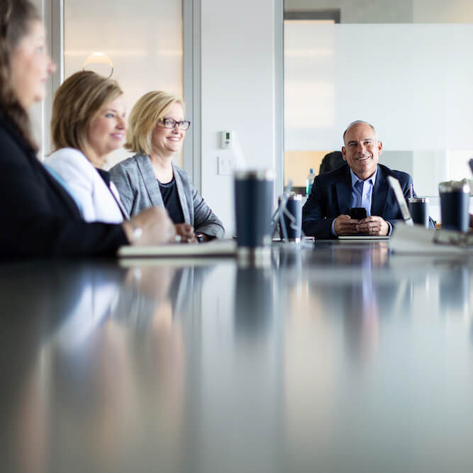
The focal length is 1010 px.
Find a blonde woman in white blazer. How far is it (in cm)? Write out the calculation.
Pixel: (88, 143)
Opposite edges: (83, 71), (93, 221)
Size in the image = sqrt((93 - 83)^2 + (221 - 71)^2) = 150 px
Physical size ≈ 46.2 cm
Distance = focal length * physical size / size in the image = 1010 * 46.2 / 150 = 311.1 cm
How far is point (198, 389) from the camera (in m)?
1.272
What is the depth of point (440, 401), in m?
1.267
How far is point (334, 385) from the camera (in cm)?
127.8
